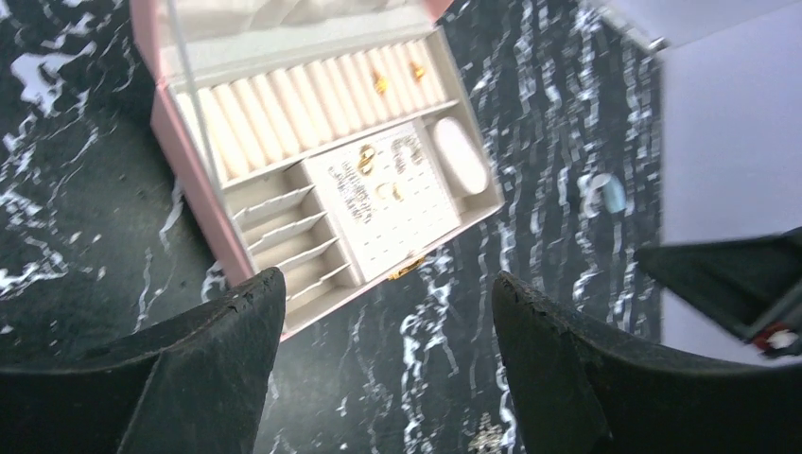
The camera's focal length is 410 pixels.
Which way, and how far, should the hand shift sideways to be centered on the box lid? left by 10 cm
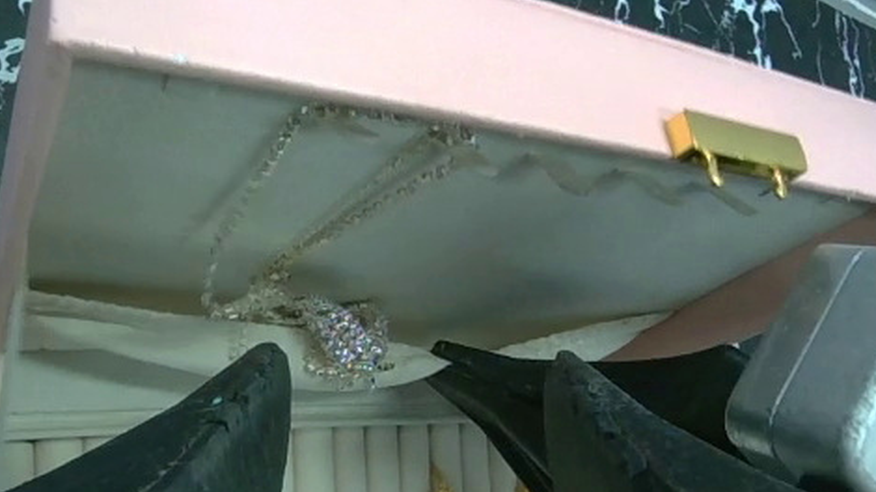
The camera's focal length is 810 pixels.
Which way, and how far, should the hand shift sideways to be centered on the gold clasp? right by 6 cm
